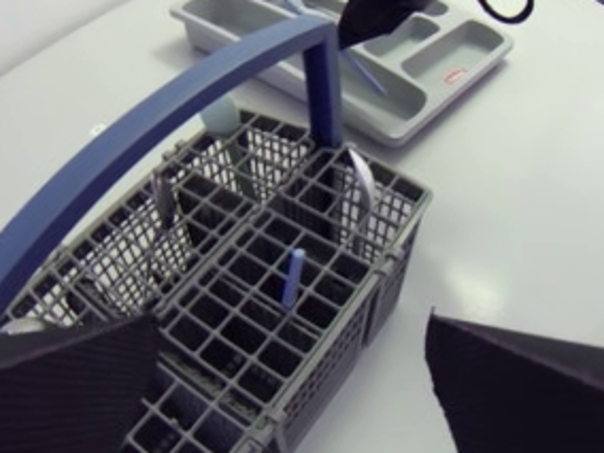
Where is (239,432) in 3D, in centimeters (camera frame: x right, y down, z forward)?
(-2.6, 8.7, 18.9)

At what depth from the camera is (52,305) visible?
0.226m

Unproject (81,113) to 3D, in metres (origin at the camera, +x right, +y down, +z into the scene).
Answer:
(-0.261, -0.131, 0.518)

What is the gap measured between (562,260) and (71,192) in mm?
383

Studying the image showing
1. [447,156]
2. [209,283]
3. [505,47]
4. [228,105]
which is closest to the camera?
[209,283]

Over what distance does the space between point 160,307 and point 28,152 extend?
375 mm

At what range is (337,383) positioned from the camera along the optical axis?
297mm

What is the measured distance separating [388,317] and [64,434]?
0.994 feet

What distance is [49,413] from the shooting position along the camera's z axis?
0.062 metres

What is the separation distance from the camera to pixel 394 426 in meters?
0.298

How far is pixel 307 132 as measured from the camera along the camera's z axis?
292 mm

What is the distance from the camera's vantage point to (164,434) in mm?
189

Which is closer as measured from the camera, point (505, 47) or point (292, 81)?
point (292, 81)

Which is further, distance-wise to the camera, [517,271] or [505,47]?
[505,47]

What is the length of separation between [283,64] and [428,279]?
262 mm

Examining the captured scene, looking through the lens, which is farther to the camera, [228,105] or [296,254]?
[228,105]

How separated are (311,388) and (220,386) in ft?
0.181

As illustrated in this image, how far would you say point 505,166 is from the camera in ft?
1.466

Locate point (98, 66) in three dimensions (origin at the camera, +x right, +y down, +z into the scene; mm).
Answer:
(-275, -213, 585)

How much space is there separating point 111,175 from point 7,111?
0.520 meters

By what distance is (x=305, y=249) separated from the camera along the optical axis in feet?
0.828

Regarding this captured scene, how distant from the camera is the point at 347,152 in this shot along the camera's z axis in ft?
0.939

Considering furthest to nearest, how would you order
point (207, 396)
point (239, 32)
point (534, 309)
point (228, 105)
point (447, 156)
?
point (239, 32)
point (447, 156)
point (534, 309)
point (228, 105)
point (207, 396)
